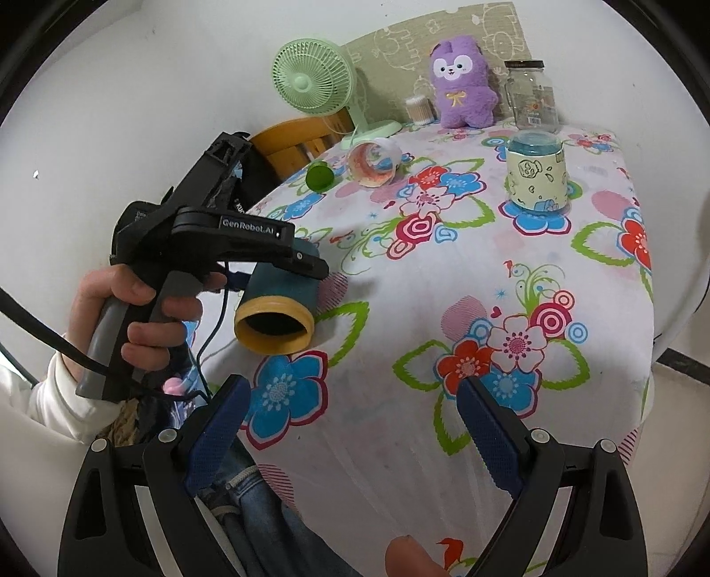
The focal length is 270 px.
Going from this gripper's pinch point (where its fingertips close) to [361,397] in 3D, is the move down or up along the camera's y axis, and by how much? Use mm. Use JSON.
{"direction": "down", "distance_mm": 26}

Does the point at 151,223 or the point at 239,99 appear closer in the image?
the point at 151,223

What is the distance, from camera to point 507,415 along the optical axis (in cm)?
7.9

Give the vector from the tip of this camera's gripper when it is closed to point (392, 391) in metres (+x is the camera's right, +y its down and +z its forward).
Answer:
(0.024, 0.020, 0.040)

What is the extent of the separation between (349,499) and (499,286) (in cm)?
17.8

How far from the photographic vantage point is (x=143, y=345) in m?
0.140

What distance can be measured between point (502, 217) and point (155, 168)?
1670 millimetres

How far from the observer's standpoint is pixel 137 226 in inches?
4.75

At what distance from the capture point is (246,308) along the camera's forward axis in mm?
194

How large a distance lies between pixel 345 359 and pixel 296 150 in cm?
101.9

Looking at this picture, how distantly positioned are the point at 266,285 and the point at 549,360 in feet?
0.683

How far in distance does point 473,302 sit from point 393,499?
0.467 feet

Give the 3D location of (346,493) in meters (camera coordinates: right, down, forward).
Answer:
(-0.004, 0.113, 0.133)

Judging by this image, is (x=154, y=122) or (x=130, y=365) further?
(x=154, y=122)

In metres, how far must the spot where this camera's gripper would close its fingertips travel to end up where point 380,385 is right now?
0.052

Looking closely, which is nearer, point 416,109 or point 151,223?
point 151,223

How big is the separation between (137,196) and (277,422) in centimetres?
169.2

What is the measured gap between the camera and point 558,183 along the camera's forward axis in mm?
179

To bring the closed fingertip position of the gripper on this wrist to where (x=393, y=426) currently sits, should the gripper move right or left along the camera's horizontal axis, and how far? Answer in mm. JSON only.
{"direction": "right", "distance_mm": 23}

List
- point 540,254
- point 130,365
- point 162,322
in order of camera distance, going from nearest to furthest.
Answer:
1. point 130,365
2. point 162,322
3. point 540,254

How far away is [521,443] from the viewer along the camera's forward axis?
0.213 feet

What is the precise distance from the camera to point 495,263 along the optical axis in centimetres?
20.1

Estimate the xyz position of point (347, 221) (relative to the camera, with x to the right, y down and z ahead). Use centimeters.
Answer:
(-0.8, -10.6, 34.4)

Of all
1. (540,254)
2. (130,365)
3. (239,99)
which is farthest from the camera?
(239,99)

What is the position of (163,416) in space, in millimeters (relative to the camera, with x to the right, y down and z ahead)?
(-577, 345, 632)

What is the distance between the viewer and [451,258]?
0.225 meters

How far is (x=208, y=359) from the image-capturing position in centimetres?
27.4
